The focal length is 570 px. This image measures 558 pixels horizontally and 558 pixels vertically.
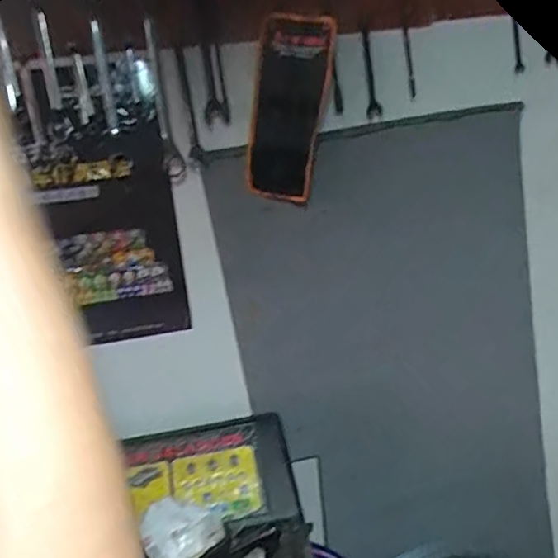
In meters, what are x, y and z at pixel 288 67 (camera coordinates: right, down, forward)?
(0.020, -0.452, 1.210)

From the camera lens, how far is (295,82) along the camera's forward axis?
1.216 m

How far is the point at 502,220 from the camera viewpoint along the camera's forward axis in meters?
1.431

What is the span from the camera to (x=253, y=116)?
1234 mm

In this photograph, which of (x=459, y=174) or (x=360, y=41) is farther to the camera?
(x=459, y=174)

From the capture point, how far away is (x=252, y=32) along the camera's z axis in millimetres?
1199

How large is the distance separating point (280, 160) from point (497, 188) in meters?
0.563

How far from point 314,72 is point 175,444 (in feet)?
2.712

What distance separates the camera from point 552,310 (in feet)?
4.909

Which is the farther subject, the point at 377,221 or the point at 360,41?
the point at 377,221

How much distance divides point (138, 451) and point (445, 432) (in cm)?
79.4

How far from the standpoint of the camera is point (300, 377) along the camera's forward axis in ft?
4.599

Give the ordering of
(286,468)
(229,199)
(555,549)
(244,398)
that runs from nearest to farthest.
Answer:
(286,468) < (229,199) < (244,398) < (555,549)

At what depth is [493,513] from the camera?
1526 millimetres

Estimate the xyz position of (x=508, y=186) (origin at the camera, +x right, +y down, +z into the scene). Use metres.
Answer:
(0.572, -0.229, 1.411)

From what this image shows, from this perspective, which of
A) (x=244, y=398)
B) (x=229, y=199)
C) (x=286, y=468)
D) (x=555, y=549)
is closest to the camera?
(x=286, y=468)

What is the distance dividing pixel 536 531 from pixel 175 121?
1.436 metres

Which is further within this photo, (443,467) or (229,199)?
(443,467)

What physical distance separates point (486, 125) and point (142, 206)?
828mm

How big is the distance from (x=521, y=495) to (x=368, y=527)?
46.2cm

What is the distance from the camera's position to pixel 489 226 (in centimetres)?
142.8

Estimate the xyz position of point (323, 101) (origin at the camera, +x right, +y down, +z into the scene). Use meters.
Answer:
(0.093, -0.376, 1.199)

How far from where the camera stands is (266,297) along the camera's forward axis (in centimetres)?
131.8
